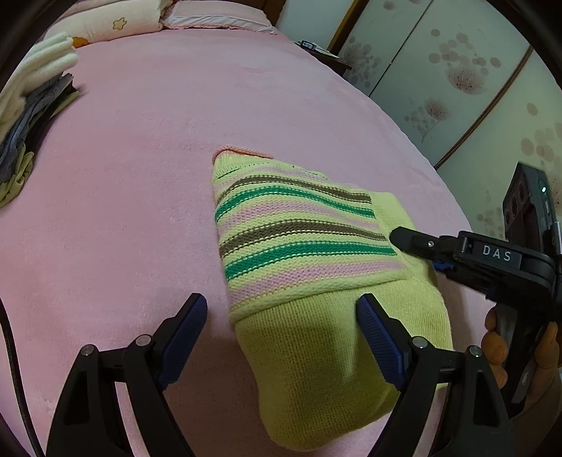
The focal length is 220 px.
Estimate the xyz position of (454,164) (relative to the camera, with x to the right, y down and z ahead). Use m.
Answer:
(0.848, -0.324, 0.783)

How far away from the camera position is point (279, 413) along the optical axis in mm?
83

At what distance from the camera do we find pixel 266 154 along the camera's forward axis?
0.218 m

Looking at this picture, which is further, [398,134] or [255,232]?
[398,134]

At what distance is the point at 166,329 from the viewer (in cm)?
7.7

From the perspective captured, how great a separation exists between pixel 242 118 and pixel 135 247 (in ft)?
0.692

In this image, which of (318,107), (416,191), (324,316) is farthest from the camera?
(318,107)

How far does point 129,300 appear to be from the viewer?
0.346 feet

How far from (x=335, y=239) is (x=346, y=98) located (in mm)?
492

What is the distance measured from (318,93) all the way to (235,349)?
48.7 centimetres

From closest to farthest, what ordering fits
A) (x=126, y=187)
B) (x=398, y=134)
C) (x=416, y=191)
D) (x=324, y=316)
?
(x=324, y=316), (x=126, y=187), (x=416, y=191), (x=398, y=134)

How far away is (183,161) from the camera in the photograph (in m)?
0.185

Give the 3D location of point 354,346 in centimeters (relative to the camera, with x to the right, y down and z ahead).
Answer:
(4.0, 6.3, 10.0)

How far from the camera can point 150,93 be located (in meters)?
0.235

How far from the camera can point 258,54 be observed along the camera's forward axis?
491mm

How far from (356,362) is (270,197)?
0.112 metres

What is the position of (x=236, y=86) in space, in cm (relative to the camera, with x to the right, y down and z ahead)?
(-7.5, -24.5, 31.2)

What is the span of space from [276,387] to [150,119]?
0.937 feet

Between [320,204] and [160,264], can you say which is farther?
[320,204]

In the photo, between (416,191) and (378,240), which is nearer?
(378,240)

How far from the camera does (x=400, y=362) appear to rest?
0.062 metres

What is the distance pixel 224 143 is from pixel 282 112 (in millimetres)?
133

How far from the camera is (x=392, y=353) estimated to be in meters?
0.068
